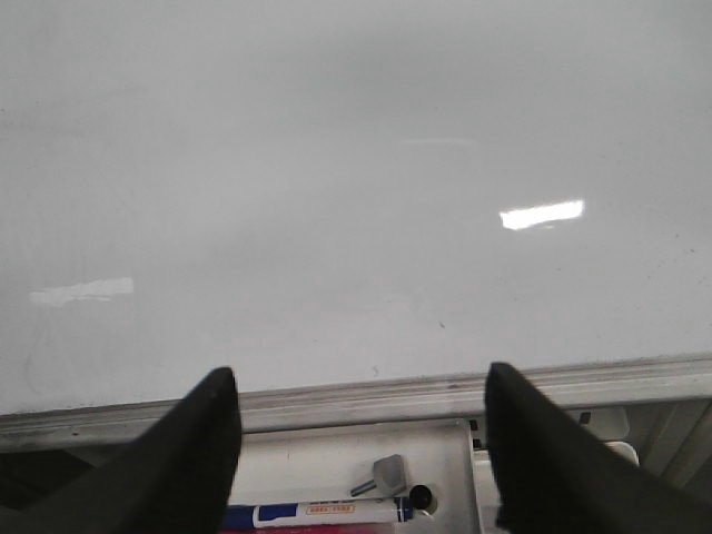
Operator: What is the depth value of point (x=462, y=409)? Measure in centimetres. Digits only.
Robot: 26.3
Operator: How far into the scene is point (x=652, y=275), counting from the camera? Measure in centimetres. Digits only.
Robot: 23.8
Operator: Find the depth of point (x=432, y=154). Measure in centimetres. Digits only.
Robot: 24.6
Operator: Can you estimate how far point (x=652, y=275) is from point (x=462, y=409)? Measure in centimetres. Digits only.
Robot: 10.5
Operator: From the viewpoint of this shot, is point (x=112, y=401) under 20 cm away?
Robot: no
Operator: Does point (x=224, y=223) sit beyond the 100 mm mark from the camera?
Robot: yes
